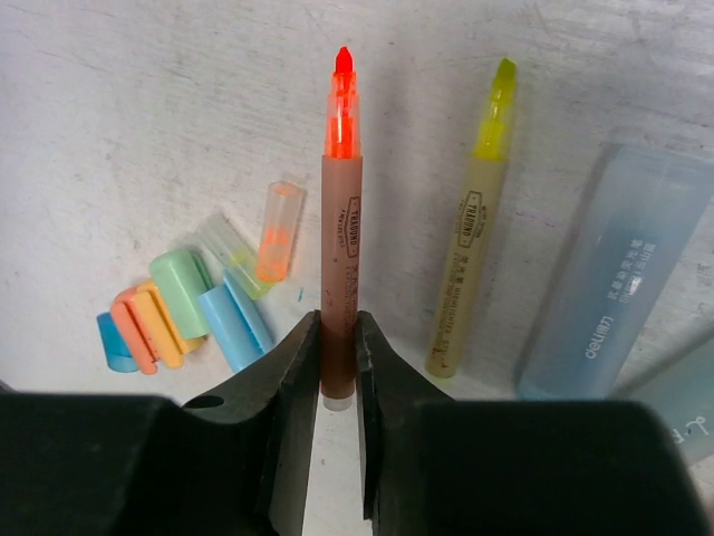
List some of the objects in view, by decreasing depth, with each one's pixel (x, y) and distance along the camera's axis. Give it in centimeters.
light blue marker cap: [118, 356]; 24.5 cm
yellow pen cap: [151, 307]; 20.7 cm
green marker cap: [181, 276]; 19.1 cm
light blue marker cap: [242, 336]; 18.4 cm
orange pen cap: [285, 202]; 16.2 cm
yellow highlighter pen: [480, 195]; 12.5 cm
yellow pen cap: [492, 142]; 12.0 cm
blue translucent marker: [646, 207]; 10.5 cm

